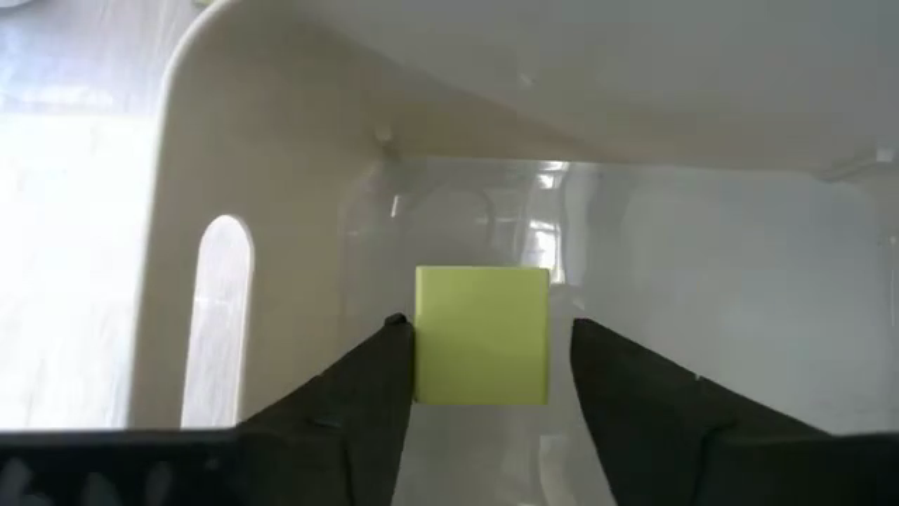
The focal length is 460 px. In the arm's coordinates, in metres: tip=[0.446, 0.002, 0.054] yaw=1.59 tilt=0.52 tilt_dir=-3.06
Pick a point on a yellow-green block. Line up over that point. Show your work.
Yellow-green block: at (482, 335)
Where the gripper would land: (495, 336)
Offset right in the image: about -0.004 m
Offset up in the image: about 0.000 m
Image right, in the arm's axes = (cos(yaw), sin(yaw)) = (cos(1.59), sin(1.59)) = (-0.019, 1.000)
Image up, in the arm's axes = (-sin(yaw), cos(yaw)) = (-1.000, -0.019)
Move = offset right * image right + offset up * image up = -0.004 * (-0.019, 1.000) + 0.000 * (-1.000, -0.019) = (0.000, -0.004) m
New position = tip + move = (0.446, 0.002) + (0.000, -0.004) = (0.446, -0.002) m
Length of the move = sqrt(0.000^2 + (-0.004)^2) = 0.004 m
Already lined up (within 0.02 m)? 0.004 < 0.02, so yes
